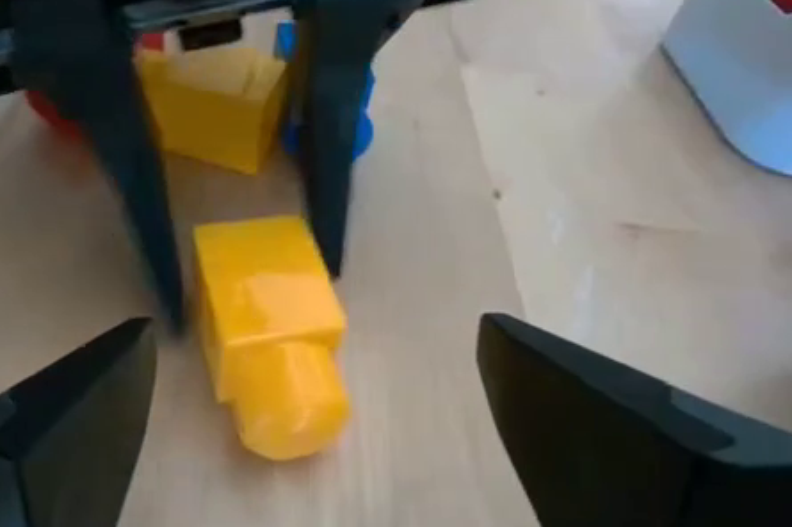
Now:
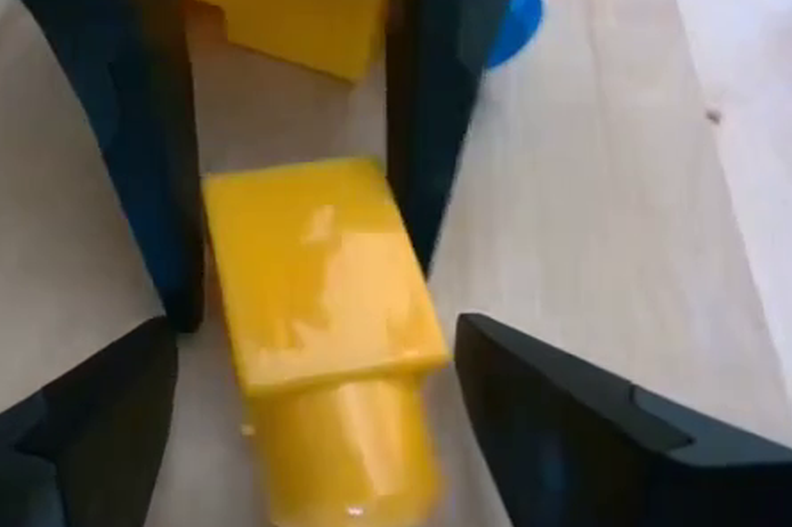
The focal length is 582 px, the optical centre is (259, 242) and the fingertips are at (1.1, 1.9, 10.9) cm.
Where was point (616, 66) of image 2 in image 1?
[433, 163]
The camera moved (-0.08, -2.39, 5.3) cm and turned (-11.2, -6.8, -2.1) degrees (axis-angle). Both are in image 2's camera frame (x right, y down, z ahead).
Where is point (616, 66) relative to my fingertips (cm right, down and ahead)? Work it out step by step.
Match in image 1: (433, 163)
Lens distortion: small
Corrected for the turn = (433, 163) rotated by (11.2, 6.8, 2.1) degrees = (527, 44)
Disparity in x = 527 − 616 = -89 px
Pixels from centre = 527 − 259 = 268 px
Depth = (focal length × move right − pixels from centre × move ahead) / disparity = (582 × (-0.08) − 268 × 5.3) / (-89) = (-46.56 − 1420.4) / (-89) = -1466.96 / (-89) = 16.5 cm
Right of the camera = (x − centre x) × depth / focal length = (616 − 259) × 16.5 / 582 = 10.1 cm
Down from the camera = (y − centre y) × depth / focal length = (66 − 242) × 16.5 / 582 = -5.0 cm
Offset = (right, down, depth) − fingertips = (10.1, -5.0, 16.5) − (1.1, 1.9, 10.9) = (9.0, -6.9, 5.6) cm
Between the fingers? no
